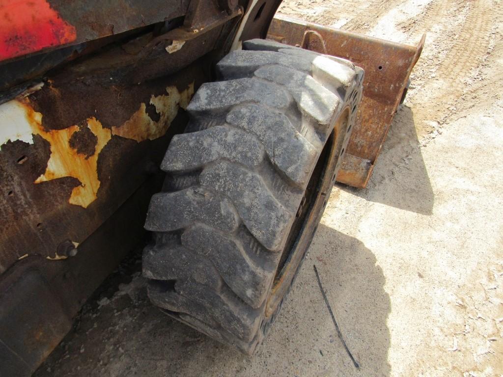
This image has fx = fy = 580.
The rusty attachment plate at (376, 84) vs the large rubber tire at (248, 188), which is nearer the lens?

The large rubber tire

